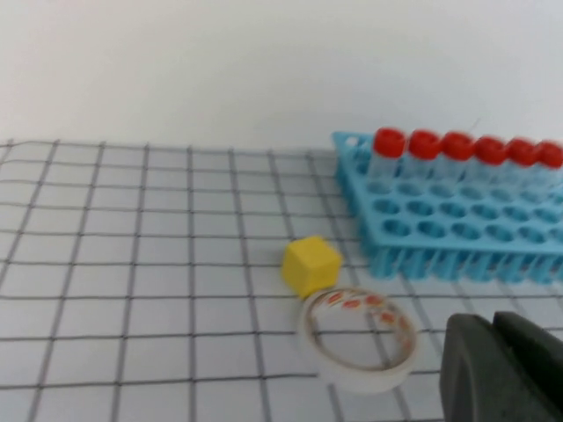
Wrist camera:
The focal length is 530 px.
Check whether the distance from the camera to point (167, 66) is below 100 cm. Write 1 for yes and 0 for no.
1
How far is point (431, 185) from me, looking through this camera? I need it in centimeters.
About 55.1 cm.
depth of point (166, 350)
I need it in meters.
About 0.404 m.
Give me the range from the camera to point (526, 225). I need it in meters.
About 0.530 m.
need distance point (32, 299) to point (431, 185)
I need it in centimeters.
About 38.4 cm.
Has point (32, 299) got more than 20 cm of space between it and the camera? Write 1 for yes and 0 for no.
1
